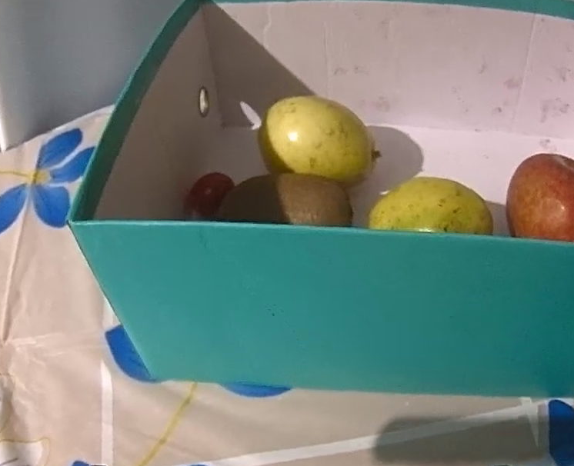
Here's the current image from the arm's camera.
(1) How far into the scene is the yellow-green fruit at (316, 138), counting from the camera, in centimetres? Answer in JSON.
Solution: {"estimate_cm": 30.4}
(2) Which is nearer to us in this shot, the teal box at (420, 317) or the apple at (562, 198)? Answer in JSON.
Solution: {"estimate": "teal box"}
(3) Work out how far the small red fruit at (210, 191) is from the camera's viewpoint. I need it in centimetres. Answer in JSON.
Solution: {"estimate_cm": 32.9}
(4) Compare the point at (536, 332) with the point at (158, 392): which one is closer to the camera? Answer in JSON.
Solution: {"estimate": "point at (536, 332)"}
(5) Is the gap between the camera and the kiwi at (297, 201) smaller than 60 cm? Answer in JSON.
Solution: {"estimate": true}
